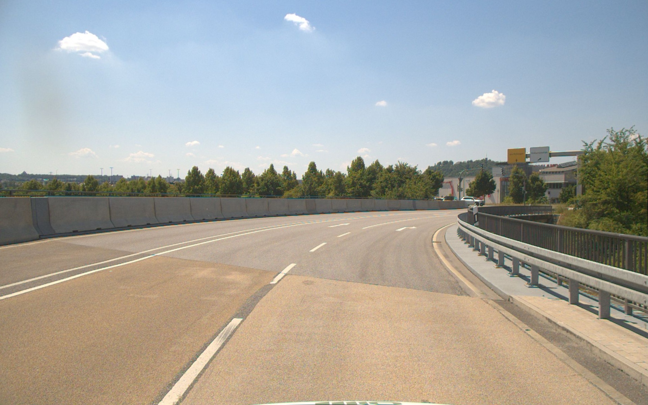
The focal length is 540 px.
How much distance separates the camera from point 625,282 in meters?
6.37

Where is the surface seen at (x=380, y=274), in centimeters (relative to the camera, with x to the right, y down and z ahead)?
(109, 152, 1160)

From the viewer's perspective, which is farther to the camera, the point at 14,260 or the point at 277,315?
the point at 14,260

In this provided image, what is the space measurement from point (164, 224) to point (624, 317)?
67.7ft

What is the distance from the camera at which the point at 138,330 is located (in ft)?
20.3

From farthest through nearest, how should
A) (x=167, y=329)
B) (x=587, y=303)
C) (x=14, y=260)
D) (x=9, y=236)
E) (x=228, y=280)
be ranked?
(x=9, y=236) → (x=14, y=260) → (x=228, y=280) → (x=587, y=303) → (x=167, y=329)

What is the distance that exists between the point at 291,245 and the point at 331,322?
35.0 ft

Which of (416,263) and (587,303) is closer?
(587,303)

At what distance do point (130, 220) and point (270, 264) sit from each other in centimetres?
1129

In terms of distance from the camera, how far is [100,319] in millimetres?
6716

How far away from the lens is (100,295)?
8150mm

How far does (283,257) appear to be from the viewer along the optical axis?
14.3 metres

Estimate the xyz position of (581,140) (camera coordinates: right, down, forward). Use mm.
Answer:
(28844, -6371, 62372)

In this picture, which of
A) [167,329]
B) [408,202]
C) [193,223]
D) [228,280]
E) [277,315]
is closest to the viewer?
[167,329]

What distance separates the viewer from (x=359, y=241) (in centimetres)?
2003

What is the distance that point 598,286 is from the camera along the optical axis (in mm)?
6868

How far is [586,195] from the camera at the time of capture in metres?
58.3

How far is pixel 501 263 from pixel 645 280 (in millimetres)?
6431

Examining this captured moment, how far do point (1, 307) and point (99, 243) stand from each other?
28.5 ft

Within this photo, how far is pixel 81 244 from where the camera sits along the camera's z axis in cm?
1538

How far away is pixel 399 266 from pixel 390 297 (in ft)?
14.3

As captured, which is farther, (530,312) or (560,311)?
(530,312)

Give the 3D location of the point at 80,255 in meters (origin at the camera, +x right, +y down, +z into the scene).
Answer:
(-5.95, 1.28, 13.03)
